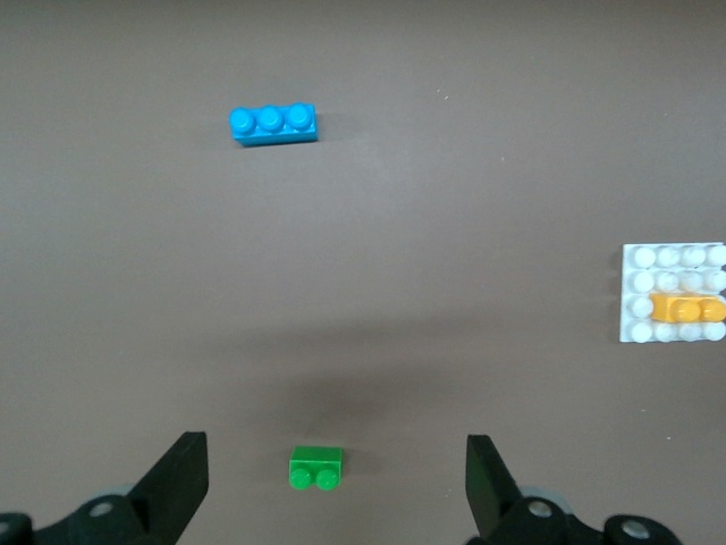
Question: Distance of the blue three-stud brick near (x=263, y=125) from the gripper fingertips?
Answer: 41.0 centimetres away.

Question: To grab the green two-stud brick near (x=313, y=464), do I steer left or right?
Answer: Looks like left.

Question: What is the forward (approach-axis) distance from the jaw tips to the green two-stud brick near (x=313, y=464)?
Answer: The green two-stud brick near (x=313, y=464): 36.3 centimetres.

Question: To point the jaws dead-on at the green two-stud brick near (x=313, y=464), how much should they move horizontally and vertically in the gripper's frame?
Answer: Move 5.6 centimetres to the left and 20.3 centimetres down.

